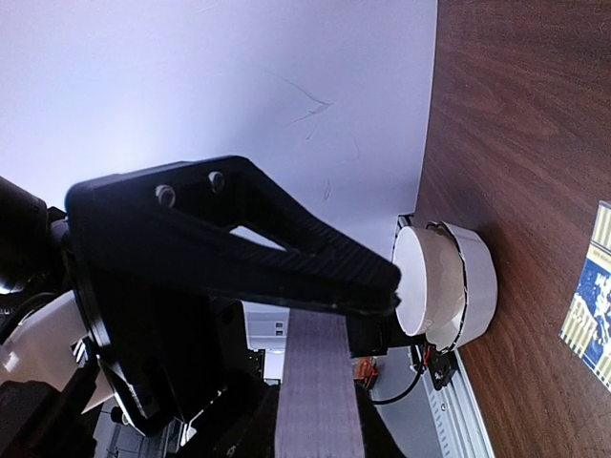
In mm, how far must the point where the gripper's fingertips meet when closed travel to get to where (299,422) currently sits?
40

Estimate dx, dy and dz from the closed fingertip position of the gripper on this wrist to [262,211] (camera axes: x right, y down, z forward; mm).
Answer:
(-18, -60, 18)

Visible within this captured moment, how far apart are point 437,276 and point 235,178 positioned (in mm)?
222

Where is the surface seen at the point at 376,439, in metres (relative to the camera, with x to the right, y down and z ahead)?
(0.015, 0.049, 0.062)

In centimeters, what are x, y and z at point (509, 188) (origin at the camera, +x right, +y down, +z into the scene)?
(17.5, -3.4, 24.7)

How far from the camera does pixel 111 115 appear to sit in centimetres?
46.6

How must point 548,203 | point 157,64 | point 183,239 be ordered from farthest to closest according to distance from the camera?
point 157,64, point 548,203, point 183,239

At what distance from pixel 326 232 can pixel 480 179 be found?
26.5cm

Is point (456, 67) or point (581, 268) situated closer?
point (581, 268)

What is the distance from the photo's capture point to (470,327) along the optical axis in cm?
26.5

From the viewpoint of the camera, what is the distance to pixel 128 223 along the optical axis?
7.6 cm

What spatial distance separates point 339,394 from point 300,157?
19.16 inches

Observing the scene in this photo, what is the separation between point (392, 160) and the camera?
0.521 meters

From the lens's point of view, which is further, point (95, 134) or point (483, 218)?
point (95, 134)

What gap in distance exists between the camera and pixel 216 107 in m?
0.472

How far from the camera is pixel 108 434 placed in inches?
102.12

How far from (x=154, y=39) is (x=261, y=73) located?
0.180 m

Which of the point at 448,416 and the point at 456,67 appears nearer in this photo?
the point at 456,67

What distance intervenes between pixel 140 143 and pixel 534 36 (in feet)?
1.864

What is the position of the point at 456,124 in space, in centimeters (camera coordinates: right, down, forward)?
(17.1, -11.9, 33.9)

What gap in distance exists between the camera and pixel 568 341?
0.486ft

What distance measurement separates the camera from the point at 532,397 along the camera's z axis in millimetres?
196

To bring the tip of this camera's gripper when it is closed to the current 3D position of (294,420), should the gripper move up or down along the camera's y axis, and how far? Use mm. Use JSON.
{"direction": "up", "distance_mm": 17}

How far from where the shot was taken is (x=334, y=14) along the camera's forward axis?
1.274 feet

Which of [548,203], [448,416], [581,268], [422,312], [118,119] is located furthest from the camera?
[118,119]

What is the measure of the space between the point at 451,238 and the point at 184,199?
0.264 meters

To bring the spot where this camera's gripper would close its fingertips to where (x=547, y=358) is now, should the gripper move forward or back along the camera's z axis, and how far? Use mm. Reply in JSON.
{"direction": "forward", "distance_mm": 94}
